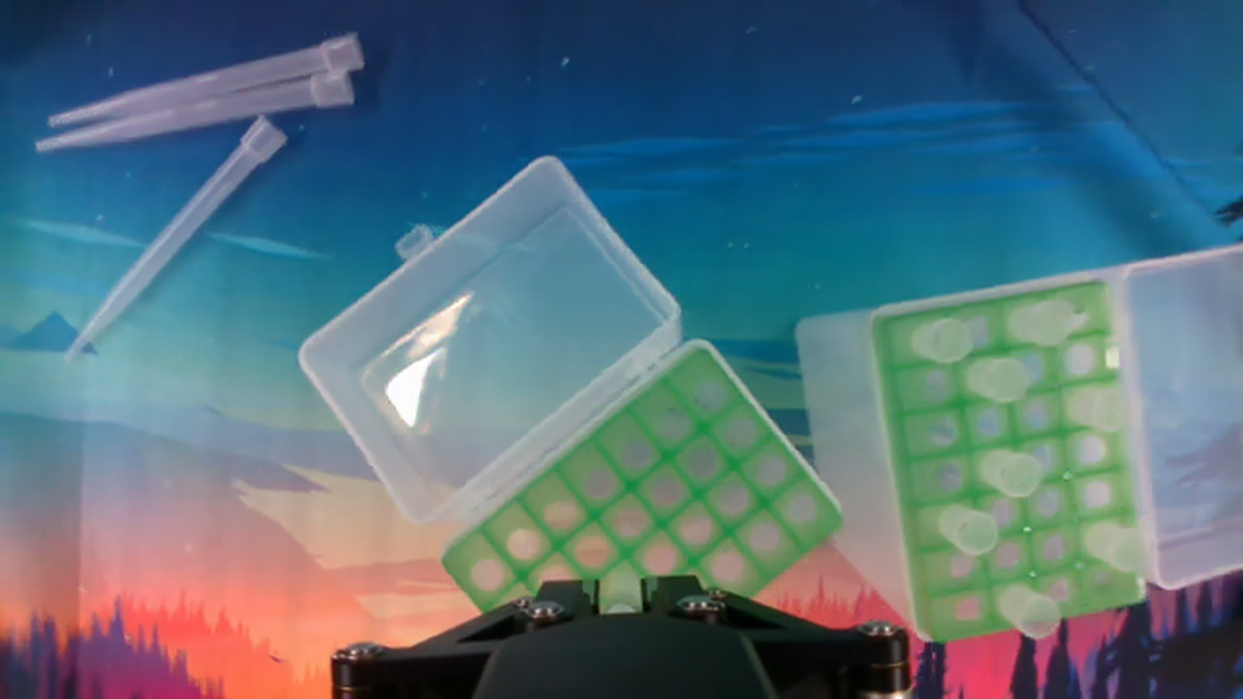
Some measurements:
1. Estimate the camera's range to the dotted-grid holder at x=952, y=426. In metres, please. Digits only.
0.317
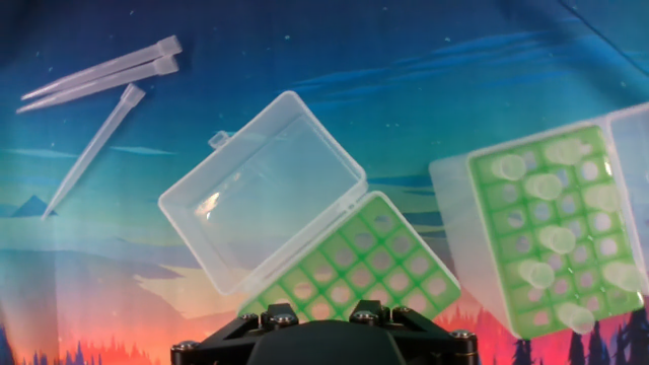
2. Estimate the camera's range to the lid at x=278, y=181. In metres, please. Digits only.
0.424
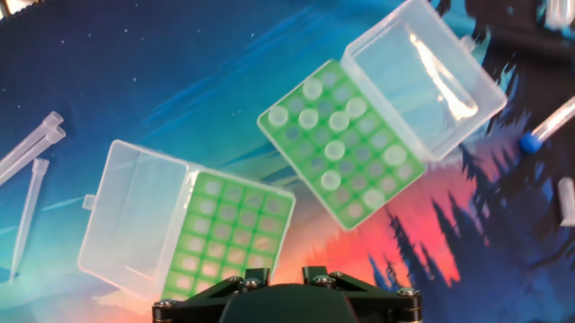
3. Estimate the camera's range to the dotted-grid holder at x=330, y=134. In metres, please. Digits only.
0.337
